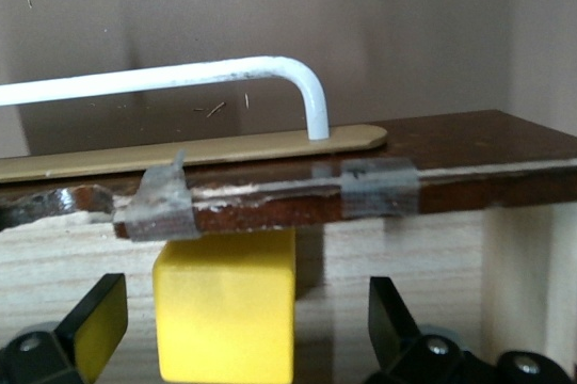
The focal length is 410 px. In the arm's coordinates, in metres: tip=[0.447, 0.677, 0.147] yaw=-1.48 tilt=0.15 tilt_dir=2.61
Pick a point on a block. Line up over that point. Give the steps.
Block: pixel (223, 286)
Where the gripper would land: (251, 286)
Offset right in the image ≈ -0.007 m
Offset up in the image ≈ 0.013 m
Image right, in the arm's axes = (cos(yaw), sin(yaw)) = (cos(-1.48), sin(-1.48)) = (0.091, -0.996)
Image up, in the arm's axes = (-sin(yaw), cos(yaw)) = (0.996, 0.091)
Move = offset right × image right + offset up × image up = -0.007 × (0.091, -0.996) + 0.013 × (0.996, 0.091) = (0.012, 0.008) m
Goal = tip + move = (0.447, 0.677) + (0.012, 0.008) = (0.459, 0.685) m
Distance to move = √(0.012² + 0.008²) = 0.014 m
Lined up before moving (within 0.02 m)? 0.014 < 0.02, so yes
